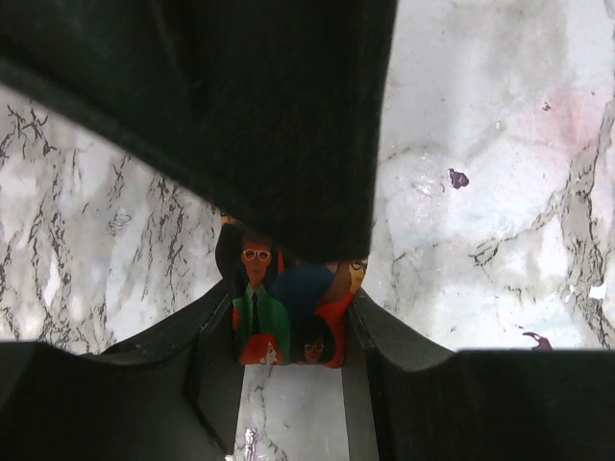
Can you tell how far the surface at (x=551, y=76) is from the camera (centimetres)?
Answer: 15.9 cm
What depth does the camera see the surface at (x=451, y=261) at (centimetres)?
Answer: 15.7 cm
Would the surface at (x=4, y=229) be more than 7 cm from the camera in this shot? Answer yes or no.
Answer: Yes
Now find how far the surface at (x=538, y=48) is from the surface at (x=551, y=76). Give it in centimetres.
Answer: 1.3 cm
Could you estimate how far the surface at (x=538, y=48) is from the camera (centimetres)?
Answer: 16.0 cm
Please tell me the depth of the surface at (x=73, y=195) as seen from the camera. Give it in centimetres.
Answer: 15.5 cm
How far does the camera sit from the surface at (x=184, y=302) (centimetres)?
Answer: 15.4 cm
